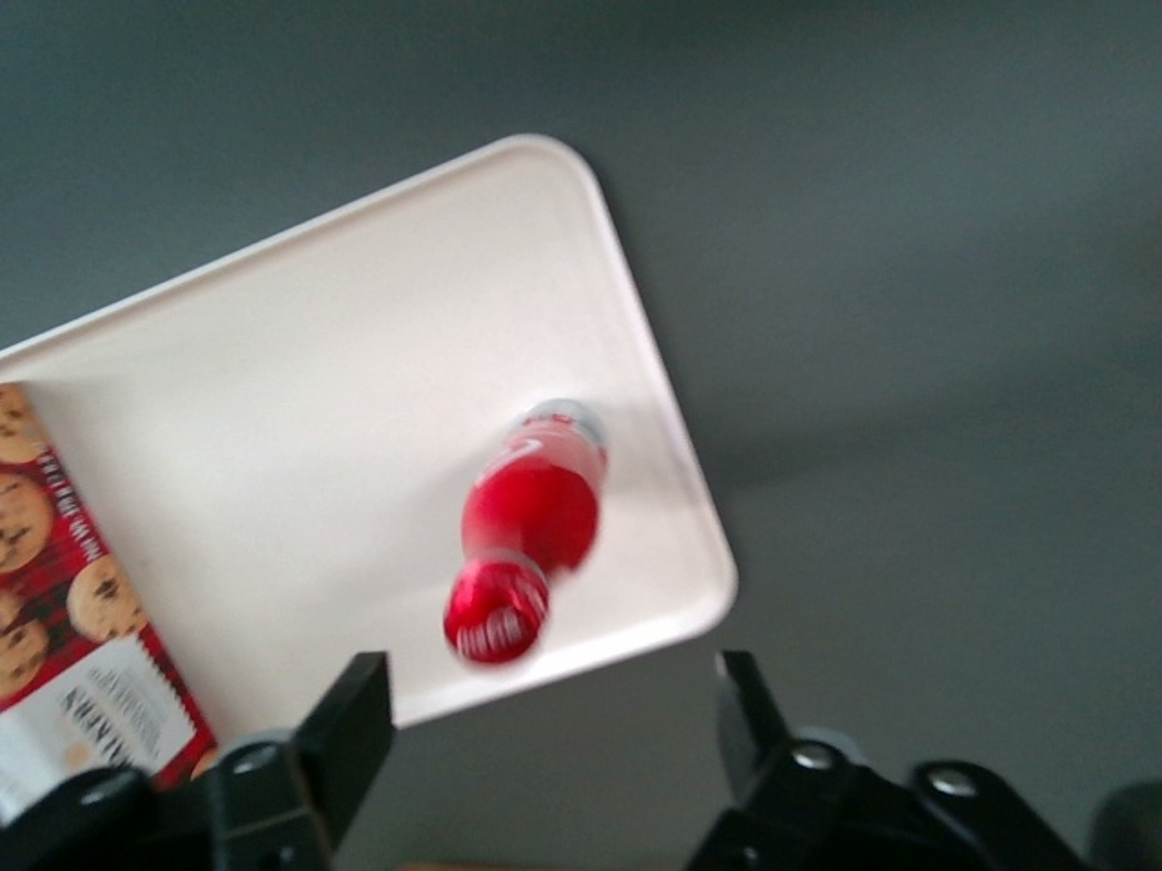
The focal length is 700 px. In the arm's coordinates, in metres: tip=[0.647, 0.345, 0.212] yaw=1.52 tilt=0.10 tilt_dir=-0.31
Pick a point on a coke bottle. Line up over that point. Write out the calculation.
Coke bottle: at (523, 527)
Going straight down, the gripper lands at: (565, 550)
Error right in the picture ~ -0.013 m
Error up in the picture ~ 0.008 m
Picture right, in the arm's axes = (cos(yaw), sin(yaw)) = (cos(1.52), sin(1.52)) = (0.051, 0.999)
Picture up, in the arm's axes = (-sin(yaw), cos(yaw)) = (-0.999, 0.051)
Move = error right * picture right + error up * picture up = -0.013 * (0.051, 0.999) + 0.008 * (-0.999, 0.051) = (-0.009, -0.013) m
New position = tip + move = (0.647, 0.345) + (-0.009, -0.013) = (0.638, 0.332) m
Length of the move = sqrt((-0.009)**2 + (-0.013)**2) = 0.016 m
Lined up before the move (within 0.02 m)? 0.016 < 0.02, so yes
